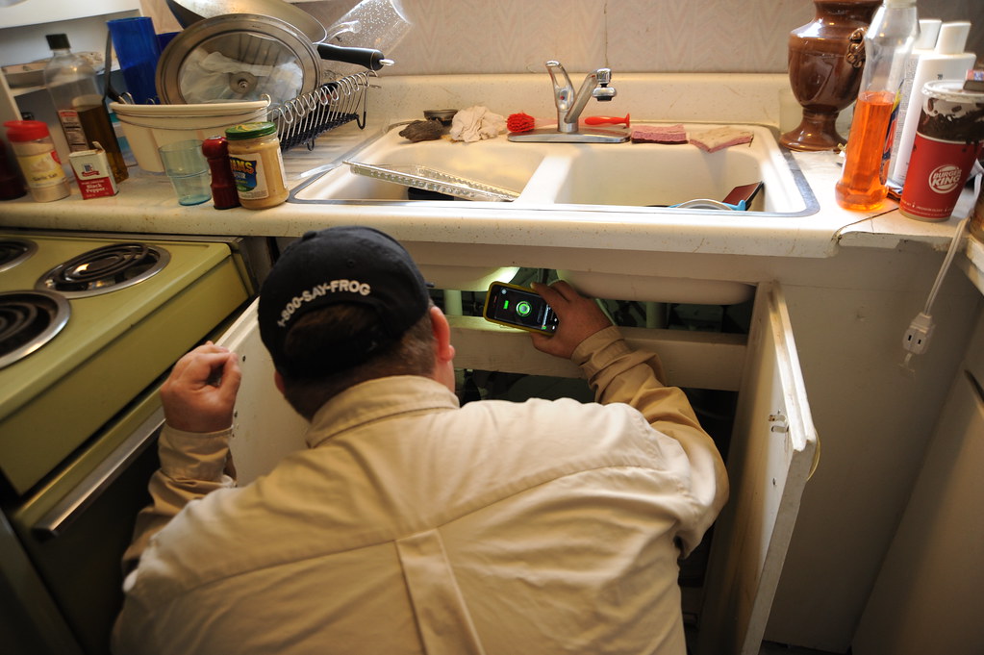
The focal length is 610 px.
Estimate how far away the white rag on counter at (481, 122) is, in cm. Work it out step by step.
Endpoints: (450, 128), (506, 120)
Real span ≈ 12.9 cm
Apparent span = √((506 - 450)² + (128 - 120)²) = 57 px
Distance from the camera = focal length · real span / apparent span = 610 · 12.9 / 57 = 138.1 cm
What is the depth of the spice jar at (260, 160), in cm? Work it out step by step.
Endpoints: (248, 123), (263, 209)
Real span ≈ 14.0 cm
Apparent span = √((263 - 248)² + (209 - 123)²) = 87 px
Distance from the camera = focal length · real span / apparent span = 610 · 14.0 / 87 = 98.2 cm
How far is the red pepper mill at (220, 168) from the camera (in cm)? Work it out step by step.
Endpoints: (212, 137), (227, 209)
Real span ≈ 12.1 cm
Apparent span = √((227 - 212)² + (209 - 137)²) = 74 px
Distance from the camera = focal length · real span / apparent span = 610 · 12.1 / 74 = 99.7 cm
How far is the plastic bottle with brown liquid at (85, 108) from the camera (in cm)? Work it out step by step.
Endpoints: (47, 34), (122, 181)
Real span ≈ 32.0 cm
Apparent span = √((122 - 47)² + (181 - 34)²) = 165 px
Distance from the camera = focal length · real span / apparent span = 610 · 32.0 / 165 = 118.3 cm
